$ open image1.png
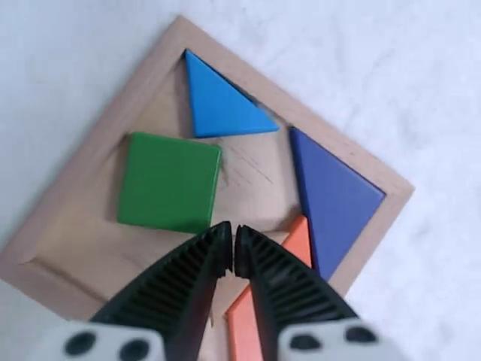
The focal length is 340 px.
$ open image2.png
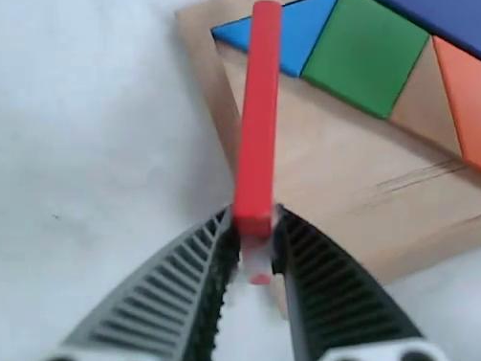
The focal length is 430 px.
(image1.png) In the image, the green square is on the left.
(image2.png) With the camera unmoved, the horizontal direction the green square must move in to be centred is left.
